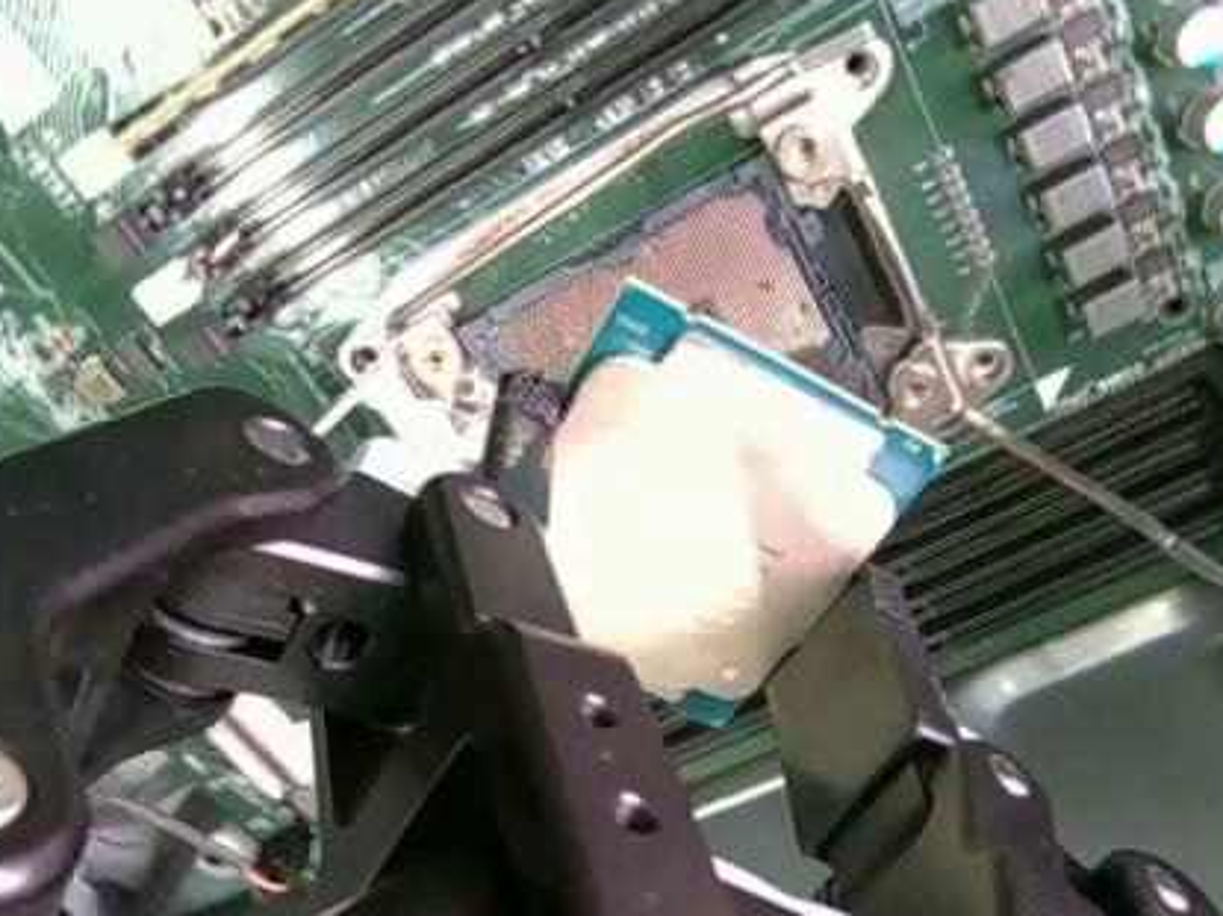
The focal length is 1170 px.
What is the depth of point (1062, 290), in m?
0.197
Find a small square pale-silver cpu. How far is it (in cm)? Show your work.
Position in the image: (726, 531)
Endpoints: (556, 433), (838, 592)
Span in pixels = sqrt((838 - 556)^2 + (592 - 433)^2) = 324 px
Actual span ≈ 4.2 cm
Distance from the camera = focal length * actual span / span in pixels = 1170 * 4.2 / 324 = 15.2 cm
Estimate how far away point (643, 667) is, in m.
0.157
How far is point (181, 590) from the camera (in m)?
0.098
